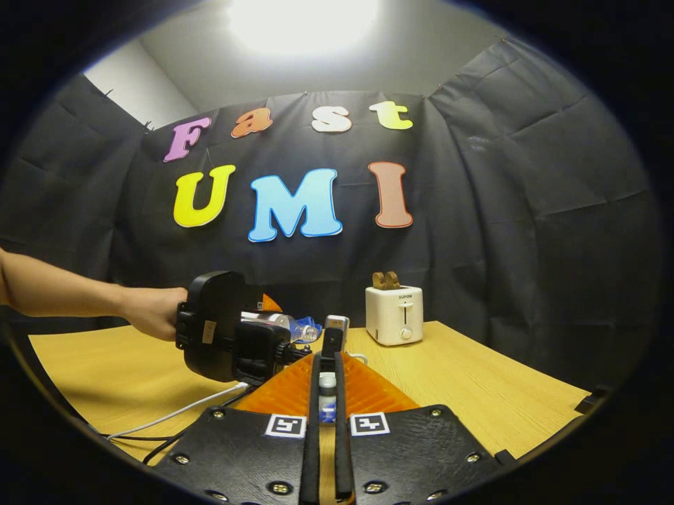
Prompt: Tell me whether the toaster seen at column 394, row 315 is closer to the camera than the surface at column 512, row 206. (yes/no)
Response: yes

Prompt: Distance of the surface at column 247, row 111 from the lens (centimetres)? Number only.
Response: 94.6

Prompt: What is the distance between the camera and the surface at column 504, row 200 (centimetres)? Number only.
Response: 64.9

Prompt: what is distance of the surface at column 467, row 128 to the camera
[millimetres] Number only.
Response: 790

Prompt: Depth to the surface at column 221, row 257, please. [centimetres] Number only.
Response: 77.2

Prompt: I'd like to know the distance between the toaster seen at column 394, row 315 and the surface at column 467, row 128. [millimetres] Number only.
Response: 1015

